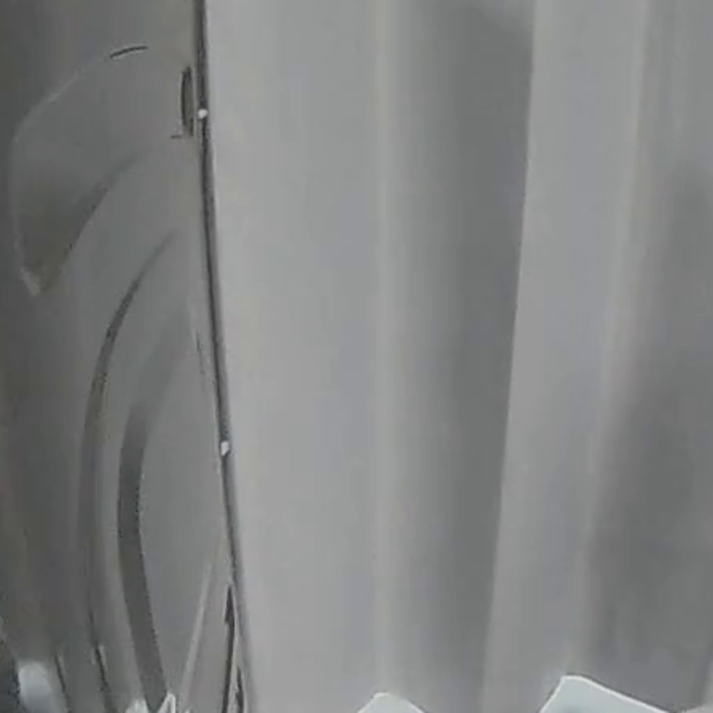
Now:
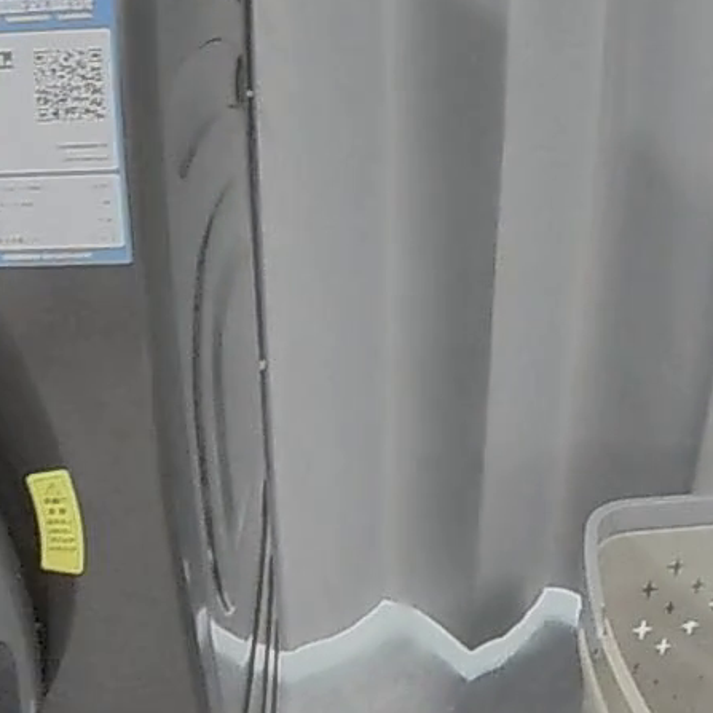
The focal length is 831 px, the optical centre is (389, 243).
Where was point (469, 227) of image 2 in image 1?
[482, 278]
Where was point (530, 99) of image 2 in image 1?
[560, 121]
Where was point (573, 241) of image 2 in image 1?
[607, 291]
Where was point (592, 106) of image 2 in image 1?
[632, 126]
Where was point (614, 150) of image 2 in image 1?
[658, 180]
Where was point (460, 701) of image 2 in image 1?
out of view
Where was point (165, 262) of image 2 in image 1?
out of view
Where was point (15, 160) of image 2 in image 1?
out of view
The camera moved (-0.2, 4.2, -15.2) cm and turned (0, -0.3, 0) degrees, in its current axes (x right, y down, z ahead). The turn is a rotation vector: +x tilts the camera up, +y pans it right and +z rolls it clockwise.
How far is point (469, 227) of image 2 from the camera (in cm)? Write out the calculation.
In image 1: (482, 278)
Lens distortion: small
Without the rotation = (482, 278) rotated by (0, 0.3, 0) degrees = (486, 278)
Disparity in y = 278 - 227 = 51 px
Pixels from centre = 278 - 243 = 35 px
Depth = (focal length * move down - pixels from centre * move ahead) / disparity = (831 * 4.2 - 35 * (-15.2)) / 51 = (3490.2 - (-532)) / 51 = 4022.2 / 51 = 78.9 cm
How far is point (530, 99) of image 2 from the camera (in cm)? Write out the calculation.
In image 1: (560, 121)
Lens distortion: small
Without the rotation = (560, 121) rotated by (0, 0.3, 0) degrees = (565, 121)
Disparity in x = 565 - 530 = 35 px
Pixels from centre = 565 - 389 = 176 px
Depth = (focal length * move right - pixels from centre * move ahead) / disparity = (831 * (-0.2) - 176 * (-15.2)) / 35 = (-166.2 - (-2675.2)) / 35 = 2509 / 35 = 71.7 cm
